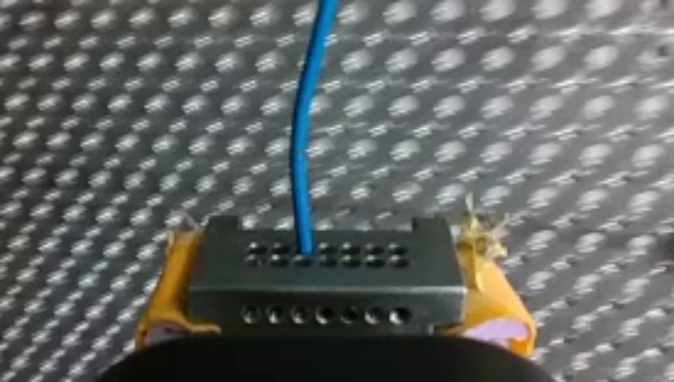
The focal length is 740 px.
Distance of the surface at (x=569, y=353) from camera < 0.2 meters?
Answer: no
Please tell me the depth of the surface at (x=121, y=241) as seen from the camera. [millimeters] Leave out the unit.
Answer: 390
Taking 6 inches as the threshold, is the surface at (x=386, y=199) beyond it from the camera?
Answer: yes
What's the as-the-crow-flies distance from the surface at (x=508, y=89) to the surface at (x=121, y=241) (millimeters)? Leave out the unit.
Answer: 213
